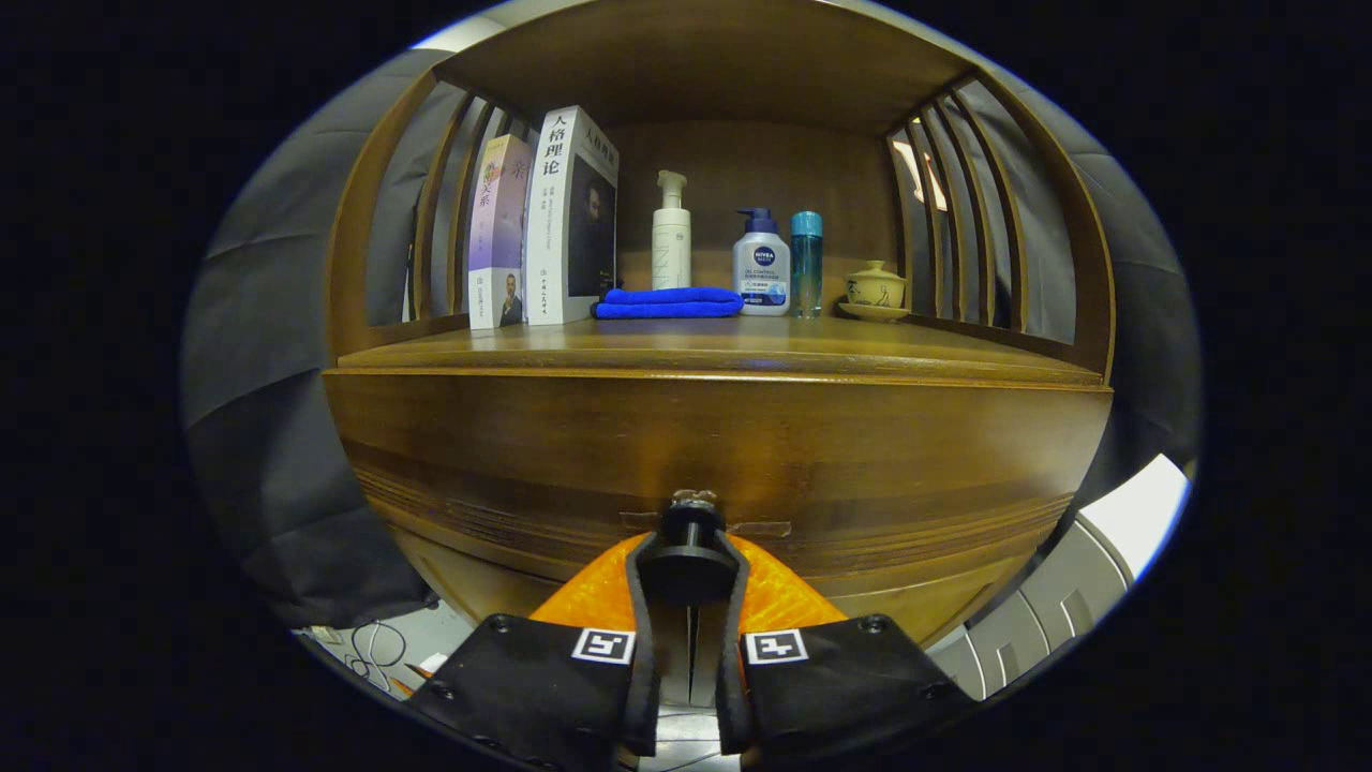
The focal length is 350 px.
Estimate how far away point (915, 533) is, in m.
0.141
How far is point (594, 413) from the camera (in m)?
0.138
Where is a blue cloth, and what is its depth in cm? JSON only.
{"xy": [692, 301], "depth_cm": 33.5}
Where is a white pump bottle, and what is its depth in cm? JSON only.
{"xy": [669, 218], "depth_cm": 36.0}
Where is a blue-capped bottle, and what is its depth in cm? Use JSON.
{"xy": [759, 250], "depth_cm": 36.5}
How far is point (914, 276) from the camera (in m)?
0.405
